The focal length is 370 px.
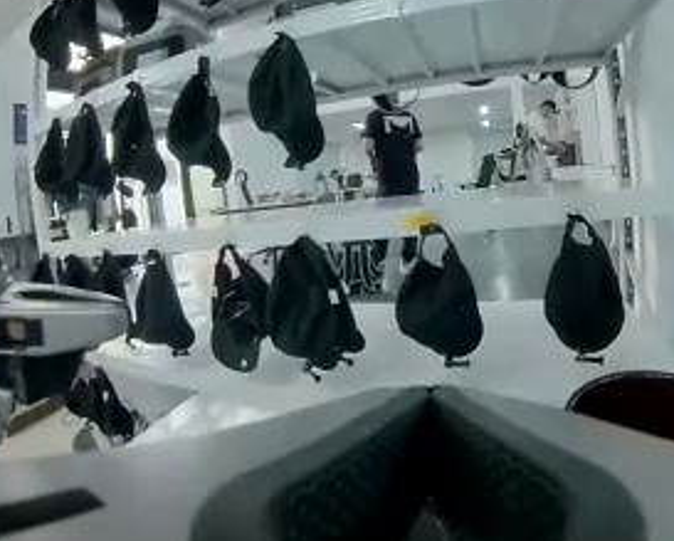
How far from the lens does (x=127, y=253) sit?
1027 millimetres

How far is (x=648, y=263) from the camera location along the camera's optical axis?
0.92 metres

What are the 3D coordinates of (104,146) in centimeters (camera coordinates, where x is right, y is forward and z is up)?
(-68.3, 100.8, 32.3)

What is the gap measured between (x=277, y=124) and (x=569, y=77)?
102.2 cm

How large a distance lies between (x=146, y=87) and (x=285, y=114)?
48.8cm

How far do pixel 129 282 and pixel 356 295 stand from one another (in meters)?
1.90

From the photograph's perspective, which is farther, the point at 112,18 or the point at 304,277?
the point at 112,18

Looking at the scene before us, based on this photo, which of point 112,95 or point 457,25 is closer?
point 457,25

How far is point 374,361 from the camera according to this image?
0.97 m

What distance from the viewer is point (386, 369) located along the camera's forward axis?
925 mm

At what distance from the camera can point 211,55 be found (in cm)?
77.9

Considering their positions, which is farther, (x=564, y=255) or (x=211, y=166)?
(x=211, y=166)

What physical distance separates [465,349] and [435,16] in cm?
66.8

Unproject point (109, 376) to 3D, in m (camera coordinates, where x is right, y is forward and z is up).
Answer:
(-0.764, 1.229, -0.364)

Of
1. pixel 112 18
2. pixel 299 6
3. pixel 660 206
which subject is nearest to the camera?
pixel 660 206

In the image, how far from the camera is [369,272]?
109.33 inches

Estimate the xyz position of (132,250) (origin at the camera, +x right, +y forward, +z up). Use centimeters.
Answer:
(-56.1, 101.4, 4.0)

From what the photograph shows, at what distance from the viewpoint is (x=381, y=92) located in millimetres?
1237

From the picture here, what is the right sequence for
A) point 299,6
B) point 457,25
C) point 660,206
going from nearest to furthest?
1. point 660,206
2. point 457,25
3. point 299,6

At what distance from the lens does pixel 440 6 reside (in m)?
0.56

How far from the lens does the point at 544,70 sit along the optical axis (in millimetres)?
968

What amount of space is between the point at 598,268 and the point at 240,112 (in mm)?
1414

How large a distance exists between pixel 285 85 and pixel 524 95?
5.66 metres
